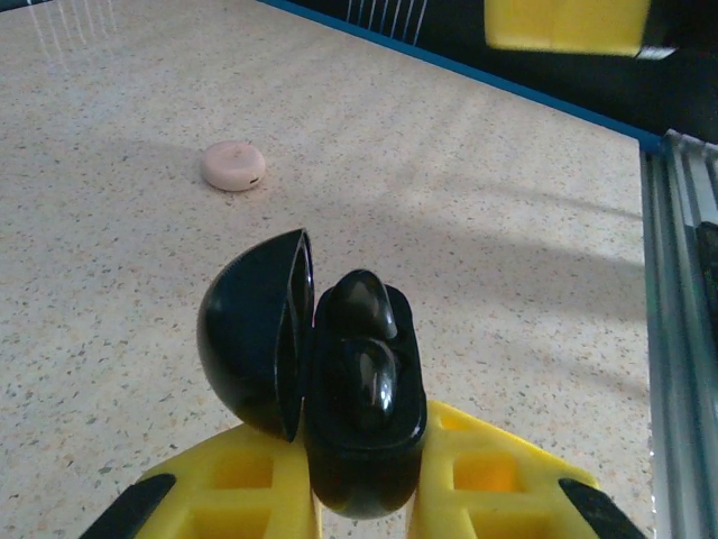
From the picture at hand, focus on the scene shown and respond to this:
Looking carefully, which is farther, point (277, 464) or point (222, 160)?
point (222, 160)

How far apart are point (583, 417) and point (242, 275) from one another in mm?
259

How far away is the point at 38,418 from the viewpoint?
20.8cm

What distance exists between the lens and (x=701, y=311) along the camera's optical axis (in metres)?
0.34

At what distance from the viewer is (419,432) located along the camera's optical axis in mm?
66

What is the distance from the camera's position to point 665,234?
16.92 inches

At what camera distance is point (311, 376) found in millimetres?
72

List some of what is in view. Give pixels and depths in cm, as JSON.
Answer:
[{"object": "small round pink puck", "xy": [233, 166], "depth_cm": 33.3}, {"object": "charging case", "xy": [365, 439], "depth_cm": 6.4}]

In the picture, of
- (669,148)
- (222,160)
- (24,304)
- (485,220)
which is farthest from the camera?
(669,148)

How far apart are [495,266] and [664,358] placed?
0.465 ft

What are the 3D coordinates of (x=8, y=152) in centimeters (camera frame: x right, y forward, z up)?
(-26.6, 32.8, 8.8)

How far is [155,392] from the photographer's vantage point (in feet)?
0.74

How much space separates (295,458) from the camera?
0.216 feet

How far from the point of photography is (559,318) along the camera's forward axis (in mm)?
311

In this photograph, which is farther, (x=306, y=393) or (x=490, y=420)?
(x=490, y=420)

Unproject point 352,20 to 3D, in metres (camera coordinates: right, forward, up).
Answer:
(-0.009, 0.654, 0.374)

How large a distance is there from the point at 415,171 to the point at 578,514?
373mm

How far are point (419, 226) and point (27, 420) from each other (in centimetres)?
27.5
